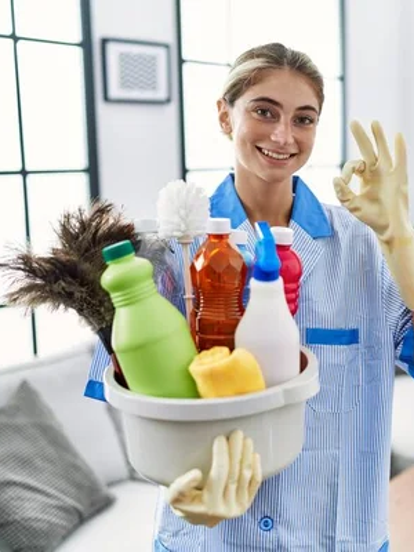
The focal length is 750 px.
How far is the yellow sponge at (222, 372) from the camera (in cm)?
63.6
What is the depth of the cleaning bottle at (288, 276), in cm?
76.6
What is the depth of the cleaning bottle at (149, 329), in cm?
64.5
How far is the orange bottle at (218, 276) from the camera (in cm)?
71.4
